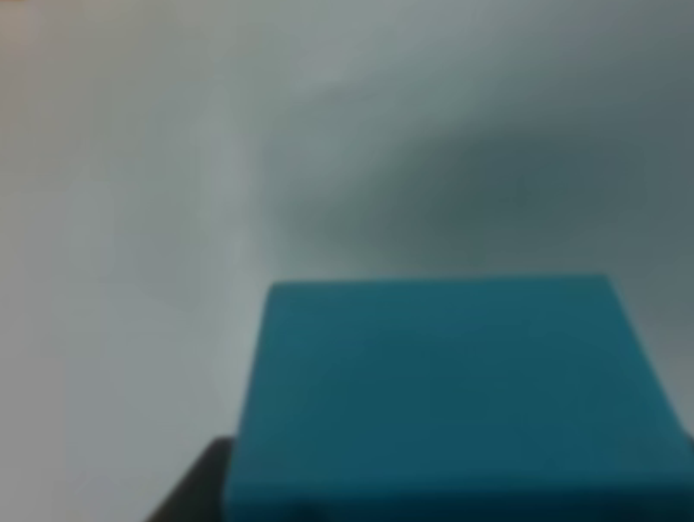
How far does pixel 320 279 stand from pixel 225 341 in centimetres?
2.4

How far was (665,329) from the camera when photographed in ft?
0.654

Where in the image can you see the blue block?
[466, 445]

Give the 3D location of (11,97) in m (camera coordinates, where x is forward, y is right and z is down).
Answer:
(0.216, -0.069, -0.033)

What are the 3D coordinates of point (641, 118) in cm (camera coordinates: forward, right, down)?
(19.3, 5.5, -2.7)

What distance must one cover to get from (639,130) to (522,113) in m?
0.022

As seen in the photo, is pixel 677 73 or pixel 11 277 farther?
pixel 11 277

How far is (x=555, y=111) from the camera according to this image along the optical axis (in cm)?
19.6

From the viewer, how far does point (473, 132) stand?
199mm

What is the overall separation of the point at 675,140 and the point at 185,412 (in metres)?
0.113

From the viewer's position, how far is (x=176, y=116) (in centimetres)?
21.1

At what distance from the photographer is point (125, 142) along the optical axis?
213mm

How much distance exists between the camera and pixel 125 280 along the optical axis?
21.8 cm

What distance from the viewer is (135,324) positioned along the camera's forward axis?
0.717ft

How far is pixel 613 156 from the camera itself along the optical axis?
0.638 feet

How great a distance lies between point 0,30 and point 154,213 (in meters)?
0.048
